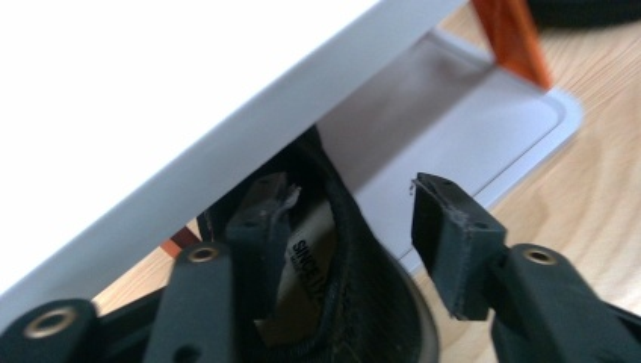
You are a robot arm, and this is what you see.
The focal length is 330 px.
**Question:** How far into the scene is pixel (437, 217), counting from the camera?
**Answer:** It's 8.3 cm away.

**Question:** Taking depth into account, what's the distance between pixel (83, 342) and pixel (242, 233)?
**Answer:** I get 3.4 cm.

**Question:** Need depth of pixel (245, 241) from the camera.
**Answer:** It's about 7.6 cm away.

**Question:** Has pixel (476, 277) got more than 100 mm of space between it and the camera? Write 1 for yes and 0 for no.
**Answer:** 0

